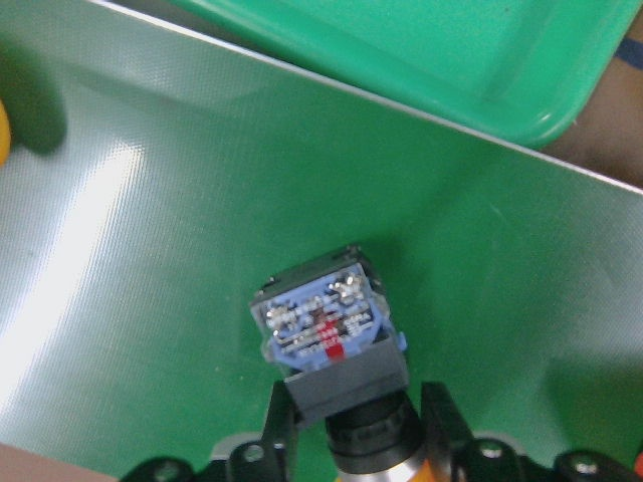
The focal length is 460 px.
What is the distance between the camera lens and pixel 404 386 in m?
0.134

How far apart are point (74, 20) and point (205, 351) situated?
108 millimetres

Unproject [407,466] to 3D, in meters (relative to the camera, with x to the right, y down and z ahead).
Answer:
(0.023, 0.065, 0.132)

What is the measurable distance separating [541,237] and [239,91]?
0.101m

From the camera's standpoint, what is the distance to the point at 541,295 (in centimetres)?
14.7

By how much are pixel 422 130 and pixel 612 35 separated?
0.092m

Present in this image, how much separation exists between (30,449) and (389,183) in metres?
0.157

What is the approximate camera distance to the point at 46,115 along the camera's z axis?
139 millimetres

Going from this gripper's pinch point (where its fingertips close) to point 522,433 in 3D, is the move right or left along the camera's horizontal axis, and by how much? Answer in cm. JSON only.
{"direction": "right", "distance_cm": 5.6}

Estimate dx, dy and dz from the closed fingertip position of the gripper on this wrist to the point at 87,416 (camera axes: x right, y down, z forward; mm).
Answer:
(-94, 2, 2)

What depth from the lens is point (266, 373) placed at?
156 millimetres

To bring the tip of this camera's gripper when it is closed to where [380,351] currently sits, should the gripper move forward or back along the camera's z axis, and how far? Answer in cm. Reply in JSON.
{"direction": "back", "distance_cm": 2.9}

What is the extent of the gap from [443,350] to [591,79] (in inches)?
4.51

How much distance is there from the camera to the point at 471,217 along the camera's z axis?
0.142 metres

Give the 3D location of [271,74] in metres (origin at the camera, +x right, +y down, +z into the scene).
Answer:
(-0.016, -0.047, 0.134)

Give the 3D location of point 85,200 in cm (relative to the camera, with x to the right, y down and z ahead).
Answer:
(-7.5, -1.2, 14.5)

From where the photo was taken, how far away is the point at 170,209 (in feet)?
0.474

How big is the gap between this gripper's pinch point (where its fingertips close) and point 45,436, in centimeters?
11.1

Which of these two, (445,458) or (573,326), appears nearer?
(445,458)

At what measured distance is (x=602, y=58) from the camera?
0.556ft

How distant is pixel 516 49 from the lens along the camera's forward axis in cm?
19.1

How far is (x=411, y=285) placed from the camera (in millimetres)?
148

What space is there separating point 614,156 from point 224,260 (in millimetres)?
174

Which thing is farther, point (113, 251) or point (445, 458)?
point (113, 251)
